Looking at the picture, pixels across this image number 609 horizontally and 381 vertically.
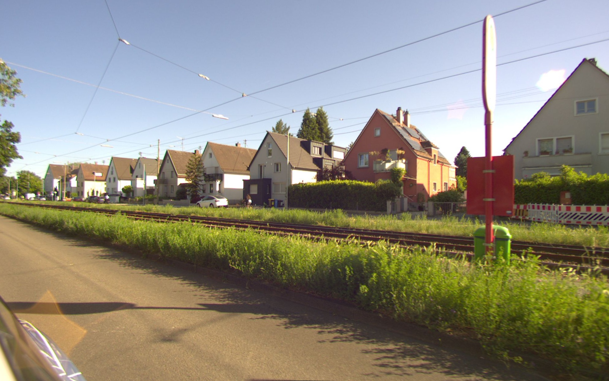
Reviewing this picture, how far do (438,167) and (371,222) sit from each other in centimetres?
2378

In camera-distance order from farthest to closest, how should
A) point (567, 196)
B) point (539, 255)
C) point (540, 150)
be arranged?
point (540, 150), point (567, 196), point (539, 255)

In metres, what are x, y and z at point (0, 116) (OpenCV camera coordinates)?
(-19.48, -4.63, 20.61)

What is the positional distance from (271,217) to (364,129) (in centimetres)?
1948

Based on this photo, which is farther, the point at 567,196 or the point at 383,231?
the point at 567,196

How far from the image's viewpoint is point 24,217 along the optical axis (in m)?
19.0

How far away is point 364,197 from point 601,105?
17239 millimetres

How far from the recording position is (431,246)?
31.5 ft

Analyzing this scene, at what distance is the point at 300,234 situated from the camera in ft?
42.5

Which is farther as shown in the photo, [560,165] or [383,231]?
[560,165]

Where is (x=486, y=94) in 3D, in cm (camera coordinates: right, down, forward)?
(226, -112, 382)

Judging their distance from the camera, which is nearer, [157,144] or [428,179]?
[428,179]

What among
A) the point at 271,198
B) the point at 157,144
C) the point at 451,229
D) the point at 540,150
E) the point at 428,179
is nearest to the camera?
the point at 451,229

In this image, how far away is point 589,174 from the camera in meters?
21.2

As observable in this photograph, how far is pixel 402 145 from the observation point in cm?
3109

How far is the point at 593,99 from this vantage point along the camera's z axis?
22.2 metres

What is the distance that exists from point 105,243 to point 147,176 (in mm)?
66903

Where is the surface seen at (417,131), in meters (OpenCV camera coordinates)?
(14.73, -7.01, 39.43)

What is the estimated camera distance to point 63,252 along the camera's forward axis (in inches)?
329

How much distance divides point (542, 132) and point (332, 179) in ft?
57.6

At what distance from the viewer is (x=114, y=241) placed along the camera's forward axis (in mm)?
9315

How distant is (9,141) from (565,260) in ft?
194

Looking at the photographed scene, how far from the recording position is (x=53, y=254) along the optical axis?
8.02 metres
